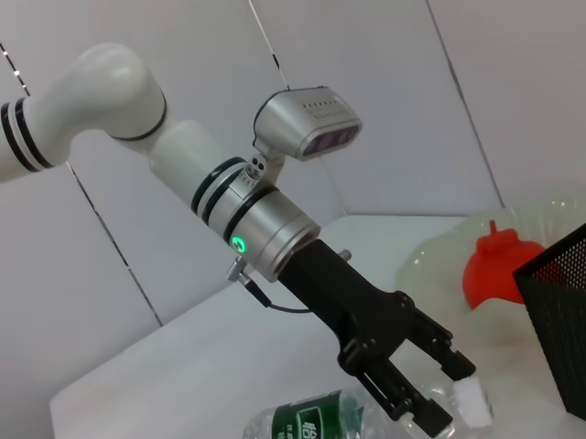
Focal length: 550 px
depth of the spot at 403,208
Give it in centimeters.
91.4 cm from the camera.
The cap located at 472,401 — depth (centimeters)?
Maybe 36.7 cm.
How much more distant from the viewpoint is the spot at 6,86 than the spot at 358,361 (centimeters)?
It's 49.2 cm farther away.
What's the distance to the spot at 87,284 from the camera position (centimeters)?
Looks like 91.0 cm.
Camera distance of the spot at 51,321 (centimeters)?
Roughly 89.0 cm.
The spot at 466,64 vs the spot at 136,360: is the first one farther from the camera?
No.
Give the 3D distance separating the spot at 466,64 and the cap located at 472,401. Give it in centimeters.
Just about 42.8 cm.
